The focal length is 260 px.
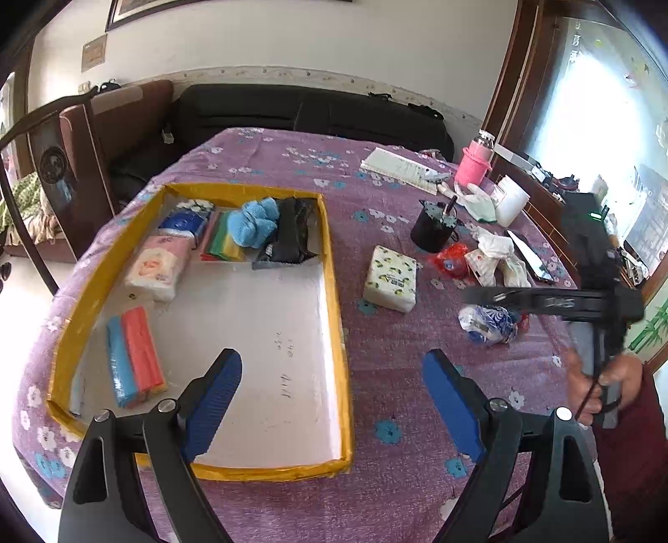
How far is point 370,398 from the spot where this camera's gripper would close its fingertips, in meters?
0.094

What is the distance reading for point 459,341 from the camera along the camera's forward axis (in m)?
0.254

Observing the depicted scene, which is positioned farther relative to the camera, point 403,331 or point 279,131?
point 279,131

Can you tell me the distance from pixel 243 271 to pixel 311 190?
218 mm

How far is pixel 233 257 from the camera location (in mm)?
257

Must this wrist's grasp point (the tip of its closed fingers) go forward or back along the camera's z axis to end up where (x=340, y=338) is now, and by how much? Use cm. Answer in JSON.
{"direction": "forward", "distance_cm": 5.1}

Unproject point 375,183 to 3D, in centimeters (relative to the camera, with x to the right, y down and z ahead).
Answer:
(8.7, -20.1, 49.7)

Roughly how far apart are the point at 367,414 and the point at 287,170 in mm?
449

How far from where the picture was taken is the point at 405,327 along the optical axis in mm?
254

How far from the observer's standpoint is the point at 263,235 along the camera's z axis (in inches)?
10.05

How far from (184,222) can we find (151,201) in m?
0.068

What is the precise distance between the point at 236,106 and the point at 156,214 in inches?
55.41

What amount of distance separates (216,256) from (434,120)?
1760mm

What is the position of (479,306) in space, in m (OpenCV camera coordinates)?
(0.173, 0.031, 0.267)

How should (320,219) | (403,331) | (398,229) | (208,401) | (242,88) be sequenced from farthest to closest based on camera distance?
(242,88), (398,229), (320,219), (403,331), (208,401)

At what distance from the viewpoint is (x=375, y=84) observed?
135.0 cm

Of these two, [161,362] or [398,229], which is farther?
[398,229]

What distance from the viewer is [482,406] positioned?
0.067 metres

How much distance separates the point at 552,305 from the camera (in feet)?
0.442

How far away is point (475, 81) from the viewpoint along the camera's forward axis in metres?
1.272

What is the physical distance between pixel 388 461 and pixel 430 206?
336 millimetres

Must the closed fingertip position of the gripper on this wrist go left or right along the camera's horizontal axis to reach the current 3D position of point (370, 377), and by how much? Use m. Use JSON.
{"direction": "right", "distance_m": 0.033}

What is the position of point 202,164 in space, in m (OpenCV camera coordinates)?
(-0.260, -0.232, 0.428)

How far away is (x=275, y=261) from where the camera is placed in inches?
9.84

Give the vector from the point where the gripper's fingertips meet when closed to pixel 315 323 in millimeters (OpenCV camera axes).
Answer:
(-16, 5, 102)

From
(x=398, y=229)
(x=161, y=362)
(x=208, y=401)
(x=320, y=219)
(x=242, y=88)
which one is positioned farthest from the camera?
(x=242, y=88)

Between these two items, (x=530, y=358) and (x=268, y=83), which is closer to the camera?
(x=530, y=358)
